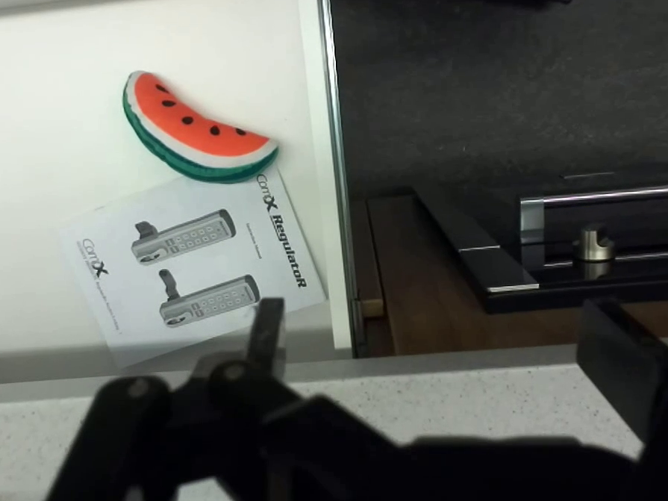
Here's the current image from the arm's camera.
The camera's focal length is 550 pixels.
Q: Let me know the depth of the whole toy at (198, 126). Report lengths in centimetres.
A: The camera is separated from the whole toy at (198, 126) by 44.8 centimeters.
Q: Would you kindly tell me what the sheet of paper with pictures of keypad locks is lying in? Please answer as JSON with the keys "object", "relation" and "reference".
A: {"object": "printed sheet", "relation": "in", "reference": "white drawer"}
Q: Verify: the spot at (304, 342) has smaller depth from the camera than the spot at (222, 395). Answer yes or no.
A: No
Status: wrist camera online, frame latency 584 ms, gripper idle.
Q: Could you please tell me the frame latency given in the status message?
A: 584 ms
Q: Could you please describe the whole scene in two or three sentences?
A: An open white drawer holds a watermelon-slice plush and a printed sheet showing two keypad locks. To the right is a dark area with brown wood-like panels, a metal bar handle and a small metal knob. A speckled light countertop runs along the bottom, with black gripper parts in front of it.
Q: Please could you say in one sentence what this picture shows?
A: The picture shows a view past a black gripper into an open white drawer containing a watermelon-slice toy and a printed manual sheet.
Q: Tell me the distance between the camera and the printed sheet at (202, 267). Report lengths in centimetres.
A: The distance between the lens and the printed sheet at (202, 267) is 50.2 centimeters.
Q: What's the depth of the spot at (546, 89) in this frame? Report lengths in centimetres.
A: The spot at (546, 89) lies at roughly 113.5 centimeters from the camera.
